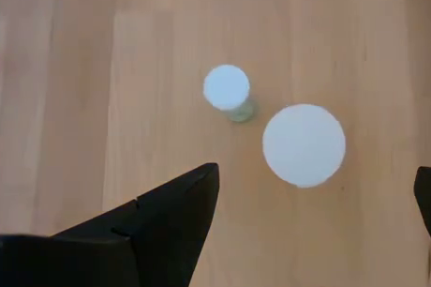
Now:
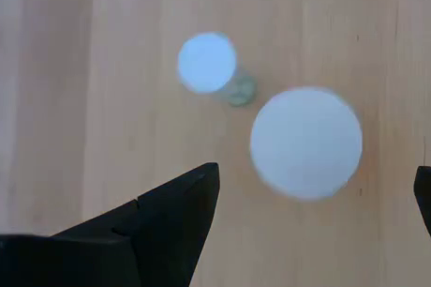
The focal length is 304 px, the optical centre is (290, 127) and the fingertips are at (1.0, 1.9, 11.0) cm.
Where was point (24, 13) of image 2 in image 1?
[52, 45]
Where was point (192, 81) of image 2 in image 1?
[216, 101]
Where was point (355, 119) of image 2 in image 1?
[340, 128]
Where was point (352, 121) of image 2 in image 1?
[338, 129]
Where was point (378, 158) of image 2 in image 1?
[355, 160]
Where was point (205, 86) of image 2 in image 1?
[227, 105]
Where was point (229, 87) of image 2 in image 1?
[244, 105]
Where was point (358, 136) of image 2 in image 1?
[342, 140]
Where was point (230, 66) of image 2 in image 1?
[245, 89]
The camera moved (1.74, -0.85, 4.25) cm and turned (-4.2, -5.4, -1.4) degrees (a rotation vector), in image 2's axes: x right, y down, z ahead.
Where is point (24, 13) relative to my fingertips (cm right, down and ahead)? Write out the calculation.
In image 1: (52, 45)
Lens distortion: small
With the camera's turn undone = (52, 45) rotated by (4.2, 5.4, 1.4) degrees = (93, 22)
Shift in x = 93 - 24 = 69 px
Pixels from centre = 93 - 290 = -197 px
Depth = (focal length * move right - pixels from centre * move ahead) / shift = (304 * 1.74 - (-197) * 4.25) / 69 = (528.96 - (-837.25)) / 69 = 1366.21 / 69 = 19.8 cm
Right of the camera ~ -17.5 cm
Down from the camera ~ -7.6 cm
Offset = (right, down, depth) - fingertips = (-17.5, -7.6, 19.8) - (1.0, 1.9, 11.0) = (-18.5, -9.5, 8.8) cm
If I closed now, would that point be between the fingertips? no
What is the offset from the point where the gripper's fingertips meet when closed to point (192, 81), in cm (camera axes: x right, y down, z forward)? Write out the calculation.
In image 1: (216, 101)
Lens distortion: small
With the camera's turn undone = (216, 101) rotated by (4.2, 5.4, 1.4) degrees = (246, 78)
Shift in x = 246 - 192 = 54 px
Pixels from centre = 246 - 290 = -44 px
Depth = (focal length * move right - pixels from centre * move ahead) / shift = (304 * 1.74 - (-44) * 4.25) / 54 = (528.96 - (-187)) / 54 = 715.96 / 54 = 13.3 cm
Right of the camera = (x - centre x) * depth / focal length = (192 - 290) * 13.3 / 304 = -4.3 cm
Down from the camera = (y - centre y) * depth / focal length = (81 - 127) * 13.3 / 304 = -2.0 cm
Offset = (right, down, depth) - fingertips = (-4.3, -2.0, 13.3) - (1.0, 1.9, 11.0) = (-5.3, -3.9, 2.3) cm
If I closed now, would that point be between the fingertips? no
